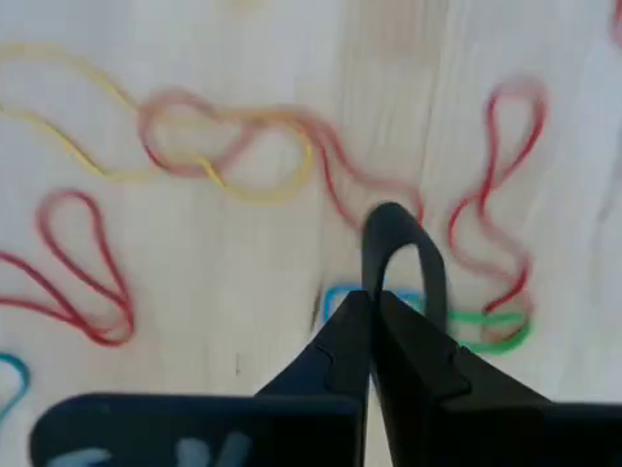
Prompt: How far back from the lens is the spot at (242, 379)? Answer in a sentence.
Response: The spot at (242, 379) is at a depth of 21.9 centimeters.

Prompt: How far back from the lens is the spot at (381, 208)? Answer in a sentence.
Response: The spot at (381, 208) is at a depth of 20.5 centimeters.

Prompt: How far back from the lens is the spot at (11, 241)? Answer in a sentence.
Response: The spot at (11, 241) is at a depth of 20.6 centimeters.

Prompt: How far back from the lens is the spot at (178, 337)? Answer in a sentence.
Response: The spot at (178, 337) is at a depth of 21.5 centimeters.

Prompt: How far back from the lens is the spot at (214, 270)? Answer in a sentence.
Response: The spot at (214, 270) is at a depth of 20.9 centimeters.

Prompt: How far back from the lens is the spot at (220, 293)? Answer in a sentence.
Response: The spot at (220, 293) is at a depth of 21.1 centimeters.

